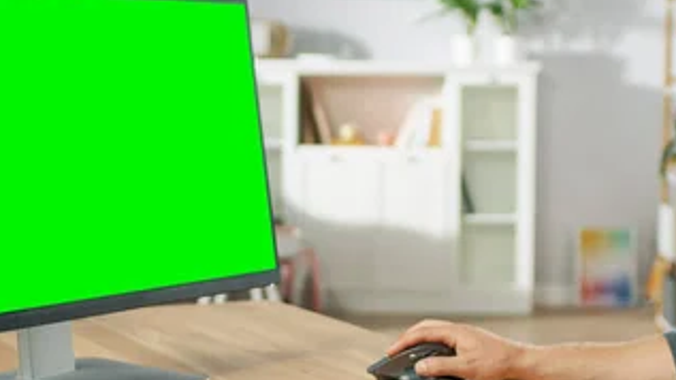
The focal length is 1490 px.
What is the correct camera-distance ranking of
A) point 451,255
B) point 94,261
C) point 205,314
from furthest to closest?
1. point 451,255
2. point 205,314
3. point 94,261

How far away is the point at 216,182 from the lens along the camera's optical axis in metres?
1.74

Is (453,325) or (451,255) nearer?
(453,325)

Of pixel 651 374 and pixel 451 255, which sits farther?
pixel 451 255

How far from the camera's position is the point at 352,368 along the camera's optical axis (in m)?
1.76

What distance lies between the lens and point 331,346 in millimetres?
1893

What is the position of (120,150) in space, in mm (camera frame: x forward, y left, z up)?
(1637, 237, 43)

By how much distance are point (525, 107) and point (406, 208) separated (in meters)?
0.75

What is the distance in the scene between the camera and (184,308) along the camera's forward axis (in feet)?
7.10

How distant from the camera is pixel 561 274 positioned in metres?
7.61

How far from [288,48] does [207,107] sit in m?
5.77

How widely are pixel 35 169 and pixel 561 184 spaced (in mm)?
6211

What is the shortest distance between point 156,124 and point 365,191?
18.1 feet

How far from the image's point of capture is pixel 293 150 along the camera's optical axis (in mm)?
7213

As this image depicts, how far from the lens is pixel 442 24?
760 cm

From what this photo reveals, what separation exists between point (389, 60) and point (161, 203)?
19.8 feet

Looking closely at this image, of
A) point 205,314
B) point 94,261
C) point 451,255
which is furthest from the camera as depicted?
point 451,255

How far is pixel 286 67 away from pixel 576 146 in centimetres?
156

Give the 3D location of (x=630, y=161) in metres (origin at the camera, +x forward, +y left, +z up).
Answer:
(7.59, -1.49, 0.15)

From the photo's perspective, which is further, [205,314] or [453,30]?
[453,30]

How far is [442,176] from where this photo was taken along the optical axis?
712 cm

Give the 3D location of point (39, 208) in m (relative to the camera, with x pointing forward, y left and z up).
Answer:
(1.55, 0.31, -0.02)

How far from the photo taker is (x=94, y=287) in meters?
1.60
